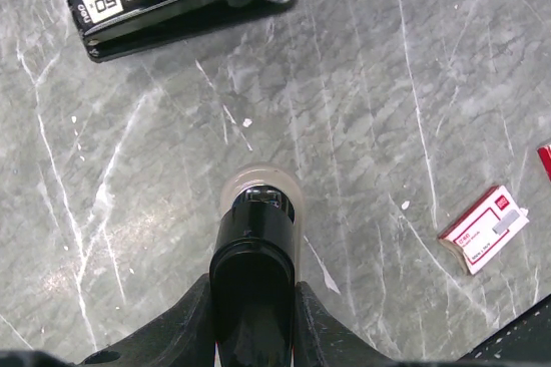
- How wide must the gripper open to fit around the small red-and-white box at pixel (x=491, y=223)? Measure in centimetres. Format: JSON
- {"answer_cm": 4.1}
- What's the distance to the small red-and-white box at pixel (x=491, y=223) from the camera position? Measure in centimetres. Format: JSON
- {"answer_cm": 31.5}
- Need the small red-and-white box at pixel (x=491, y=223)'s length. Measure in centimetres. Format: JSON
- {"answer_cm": 6.5}
